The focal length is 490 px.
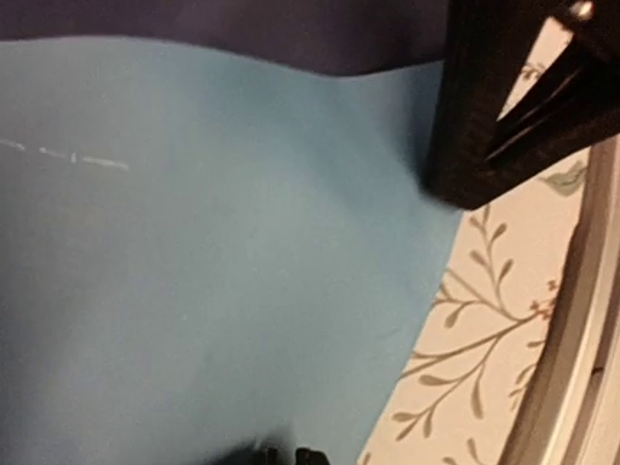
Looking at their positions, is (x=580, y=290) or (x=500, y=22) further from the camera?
(x=580, y=290)

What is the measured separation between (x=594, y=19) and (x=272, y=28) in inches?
3.37

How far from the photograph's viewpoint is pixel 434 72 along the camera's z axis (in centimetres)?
14.6

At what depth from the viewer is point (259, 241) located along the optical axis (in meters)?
0.107

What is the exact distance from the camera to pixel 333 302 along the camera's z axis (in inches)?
4.44

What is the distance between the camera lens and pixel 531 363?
0.456 ft

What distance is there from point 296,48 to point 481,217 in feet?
0.242

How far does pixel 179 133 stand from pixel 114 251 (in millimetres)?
33

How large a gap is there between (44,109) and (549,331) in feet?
0.521

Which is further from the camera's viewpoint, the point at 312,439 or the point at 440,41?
the point at 440,41

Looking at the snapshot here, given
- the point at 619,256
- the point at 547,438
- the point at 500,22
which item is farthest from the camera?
the point at 619,256

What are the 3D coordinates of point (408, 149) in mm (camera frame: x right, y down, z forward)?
(28, -23, 136)

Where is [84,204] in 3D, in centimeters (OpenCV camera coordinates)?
(-4.7, -0.6, 9.4)

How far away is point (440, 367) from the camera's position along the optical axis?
129mm

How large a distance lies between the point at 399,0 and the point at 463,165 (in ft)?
0.218

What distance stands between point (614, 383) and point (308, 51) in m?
0.154

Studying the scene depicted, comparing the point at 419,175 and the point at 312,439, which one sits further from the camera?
the point at 419,175

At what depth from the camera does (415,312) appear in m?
0.128

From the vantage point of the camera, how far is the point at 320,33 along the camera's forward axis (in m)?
0.136

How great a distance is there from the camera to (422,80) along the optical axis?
0.144 metres

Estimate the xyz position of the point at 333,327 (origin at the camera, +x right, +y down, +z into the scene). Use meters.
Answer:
(0.005, 0.022, 0.112)

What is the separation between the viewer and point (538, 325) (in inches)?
5.61

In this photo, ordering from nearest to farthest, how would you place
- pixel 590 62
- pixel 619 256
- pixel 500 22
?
pixel 500 22, pixel 590 62, pixel 619 256
